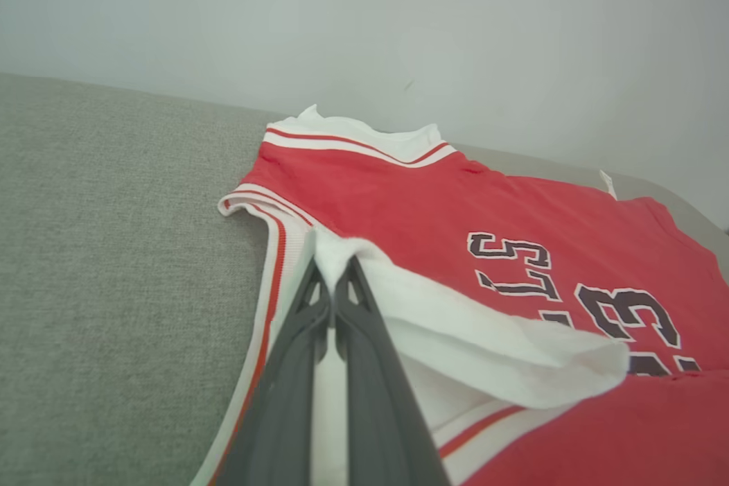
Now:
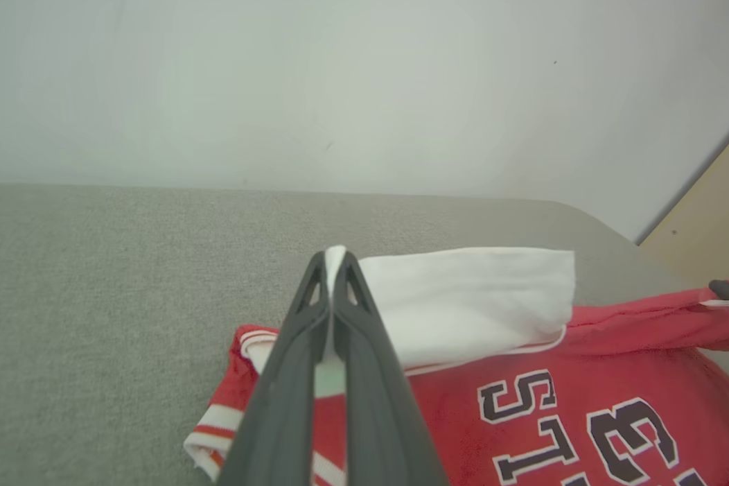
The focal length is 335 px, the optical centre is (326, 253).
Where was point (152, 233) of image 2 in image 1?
[234, 148]
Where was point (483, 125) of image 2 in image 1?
[587, 85]
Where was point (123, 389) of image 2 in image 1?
[210, 303]
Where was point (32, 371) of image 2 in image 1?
[115, 270]
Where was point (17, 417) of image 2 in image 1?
[99, 315]
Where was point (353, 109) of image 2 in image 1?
[447, 47]
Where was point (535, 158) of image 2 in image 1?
[634, 133]
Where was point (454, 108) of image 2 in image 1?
[559, 60]
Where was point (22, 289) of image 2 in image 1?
[103, 184]
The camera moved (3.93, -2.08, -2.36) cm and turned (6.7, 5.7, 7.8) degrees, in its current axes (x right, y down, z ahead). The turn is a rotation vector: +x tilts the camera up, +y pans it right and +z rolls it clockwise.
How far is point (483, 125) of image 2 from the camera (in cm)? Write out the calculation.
Same point in image 1: (587, 85)
Lens distortion: too large to triangulate
Depth by eye: about 60.0 cm
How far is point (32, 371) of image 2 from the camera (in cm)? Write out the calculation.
Same point in image 1: (115, 270)
Lens distortion: too large to triangulate
Depth by eye: about 15.5 cm
